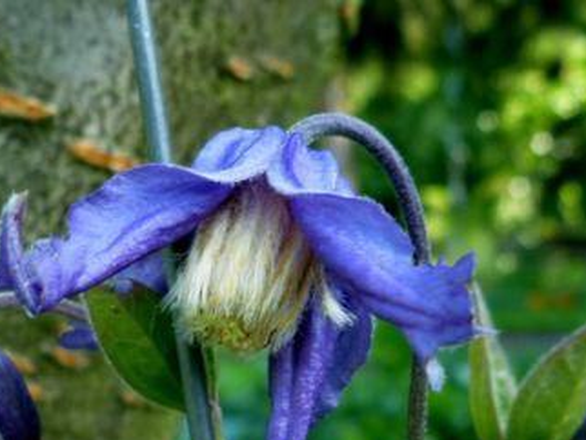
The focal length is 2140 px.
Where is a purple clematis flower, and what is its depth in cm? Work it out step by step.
Position in the image: (255, 280)
Opposite edges: (15, 197), (430, 357)
Size in pixels = sqrt((430 - 15)^2 + (357 - 197)^2) = 445 px
Actual size: about 4.6 cm
Depth = focal length * actual size / size in pixels = 2140 * 4.6 / 445 = 22.1 cm
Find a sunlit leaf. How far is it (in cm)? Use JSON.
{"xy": [490, 386], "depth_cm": 28.4}
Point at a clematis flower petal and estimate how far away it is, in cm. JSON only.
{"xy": [130, 219], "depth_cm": 21.3}
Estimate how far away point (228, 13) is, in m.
0.380
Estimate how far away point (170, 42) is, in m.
0.371
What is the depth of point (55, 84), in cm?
36.4
